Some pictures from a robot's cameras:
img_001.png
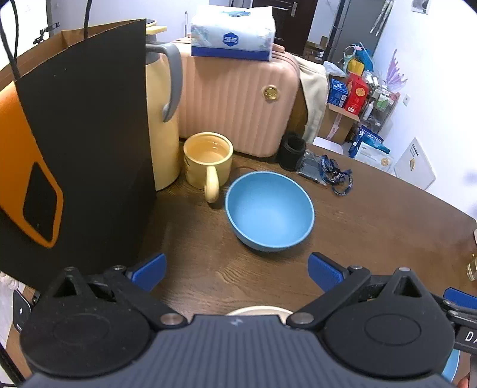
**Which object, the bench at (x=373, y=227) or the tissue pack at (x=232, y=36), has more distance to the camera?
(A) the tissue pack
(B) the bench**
B

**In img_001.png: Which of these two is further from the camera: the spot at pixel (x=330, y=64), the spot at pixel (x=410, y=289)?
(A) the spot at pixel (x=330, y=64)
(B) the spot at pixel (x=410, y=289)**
A

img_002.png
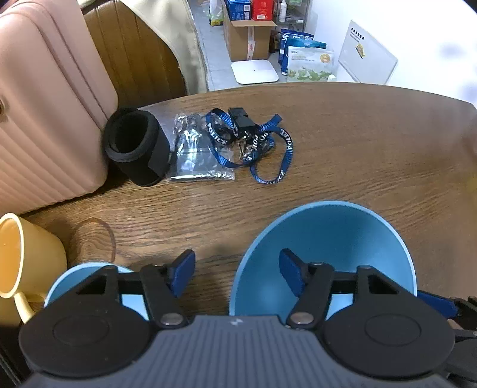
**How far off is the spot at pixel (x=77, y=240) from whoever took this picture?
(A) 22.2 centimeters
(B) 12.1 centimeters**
A

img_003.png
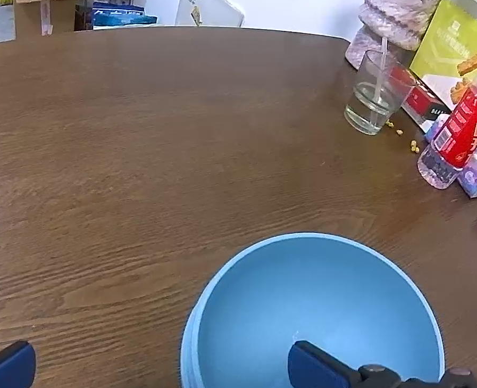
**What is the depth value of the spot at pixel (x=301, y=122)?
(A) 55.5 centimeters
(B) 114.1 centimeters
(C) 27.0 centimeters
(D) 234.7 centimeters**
A

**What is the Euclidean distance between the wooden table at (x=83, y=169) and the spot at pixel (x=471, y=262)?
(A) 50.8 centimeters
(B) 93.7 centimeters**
A

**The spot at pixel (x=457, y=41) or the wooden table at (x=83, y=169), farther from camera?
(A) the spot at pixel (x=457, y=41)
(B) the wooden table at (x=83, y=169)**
A

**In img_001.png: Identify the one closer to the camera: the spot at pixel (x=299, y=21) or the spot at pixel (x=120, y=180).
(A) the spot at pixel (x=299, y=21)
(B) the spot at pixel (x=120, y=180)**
B

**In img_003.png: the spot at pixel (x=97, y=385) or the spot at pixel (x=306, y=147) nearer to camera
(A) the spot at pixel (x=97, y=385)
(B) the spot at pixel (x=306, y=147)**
A

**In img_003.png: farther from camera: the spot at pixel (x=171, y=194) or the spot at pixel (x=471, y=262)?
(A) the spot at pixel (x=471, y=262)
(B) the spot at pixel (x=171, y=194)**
A

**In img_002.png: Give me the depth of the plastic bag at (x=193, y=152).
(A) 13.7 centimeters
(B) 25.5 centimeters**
B

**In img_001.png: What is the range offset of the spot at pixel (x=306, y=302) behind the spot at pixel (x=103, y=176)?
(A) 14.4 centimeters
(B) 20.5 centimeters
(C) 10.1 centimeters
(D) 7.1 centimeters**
A

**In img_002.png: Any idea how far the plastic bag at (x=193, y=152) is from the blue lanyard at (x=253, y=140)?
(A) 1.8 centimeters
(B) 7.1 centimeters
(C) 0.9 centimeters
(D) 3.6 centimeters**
B

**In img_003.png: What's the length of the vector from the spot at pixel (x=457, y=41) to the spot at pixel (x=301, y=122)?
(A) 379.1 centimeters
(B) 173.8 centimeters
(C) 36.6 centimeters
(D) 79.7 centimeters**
C

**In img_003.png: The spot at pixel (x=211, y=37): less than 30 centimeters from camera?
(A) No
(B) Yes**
A

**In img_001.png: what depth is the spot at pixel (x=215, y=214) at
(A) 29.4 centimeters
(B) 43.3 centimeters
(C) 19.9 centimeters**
B

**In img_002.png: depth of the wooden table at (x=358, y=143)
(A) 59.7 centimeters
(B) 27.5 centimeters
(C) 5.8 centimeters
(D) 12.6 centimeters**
B

